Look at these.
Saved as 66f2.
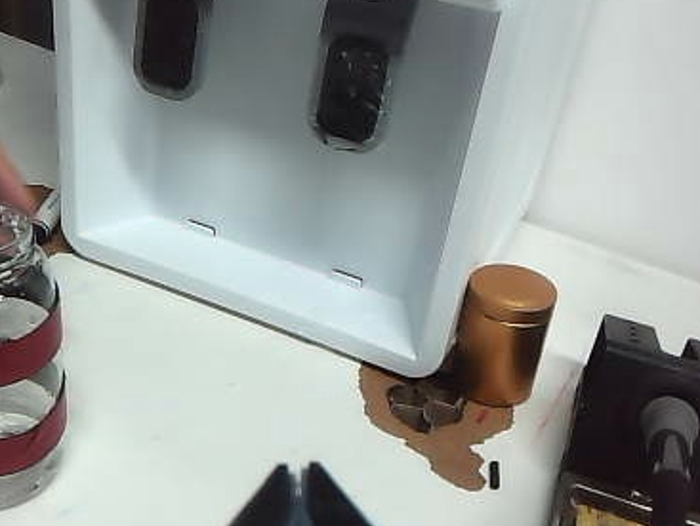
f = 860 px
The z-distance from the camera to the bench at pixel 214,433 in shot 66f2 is 0.421 m.
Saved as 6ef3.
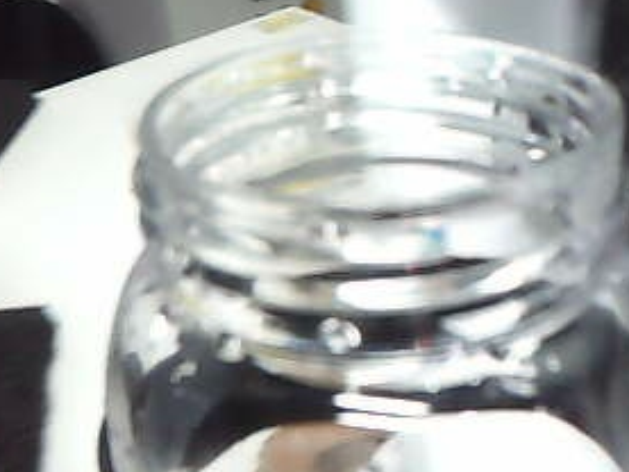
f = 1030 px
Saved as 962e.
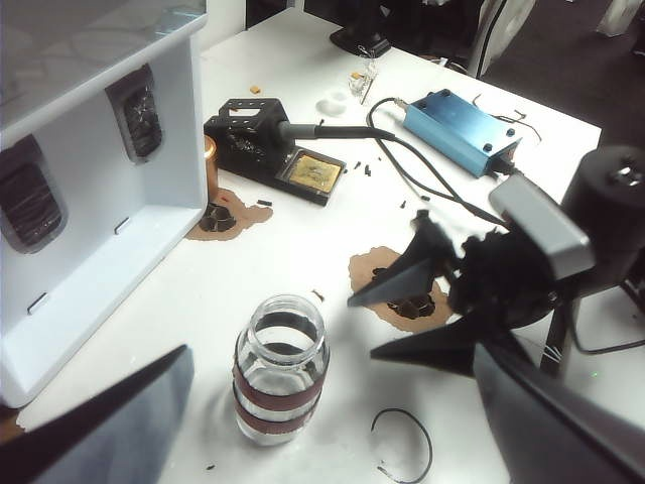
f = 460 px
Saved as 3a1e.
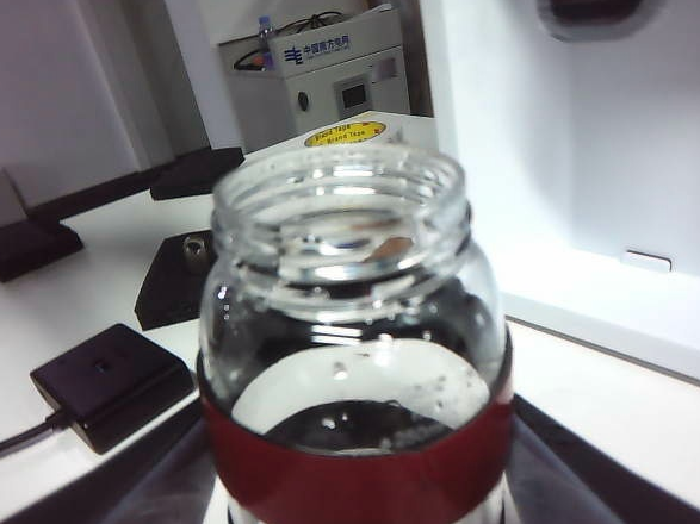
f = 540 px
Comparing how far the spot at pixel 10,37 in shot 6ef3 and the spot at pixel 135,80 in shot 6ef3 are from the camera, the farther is the spot at pixel 10,37 in shot 6ef3.
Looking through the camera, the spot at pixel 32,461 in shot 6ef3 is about 0.344 m away.
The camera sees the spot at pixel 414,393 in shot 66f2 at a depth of 0.469 m.
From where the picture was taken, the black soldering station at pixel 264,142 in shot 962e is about 0.513 m away.
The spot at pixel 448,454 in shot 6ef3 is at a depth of 0.074 m.
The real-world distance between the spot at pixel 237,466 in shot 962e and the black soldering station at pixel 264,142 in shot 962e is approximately 0.327 m.
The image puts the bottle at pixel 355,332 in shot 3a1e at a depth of 0.080 m.
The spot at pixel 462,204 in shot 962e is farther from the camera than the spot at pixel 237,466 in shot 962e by 0.218 m.
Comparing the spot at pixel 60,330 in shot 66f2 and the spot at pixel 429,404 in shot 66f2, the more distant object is the spot at pixel 429,404 in shot 66f2.
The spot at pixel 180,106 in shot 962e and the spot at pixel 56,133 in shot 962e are 0.105 m apart.
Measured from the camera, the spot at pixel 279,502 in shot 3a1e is 0.081 m away.
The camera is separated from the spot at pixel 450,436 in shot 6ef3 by 0.074 m.
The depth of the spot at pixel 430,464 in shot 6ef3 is 0.074 m.
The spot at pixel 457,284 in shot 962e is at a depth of 0.340 m.
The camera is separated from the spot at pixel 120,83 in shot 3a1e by 3.316 m.
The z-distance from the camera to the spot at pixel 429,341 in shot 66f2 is 0.461 m.
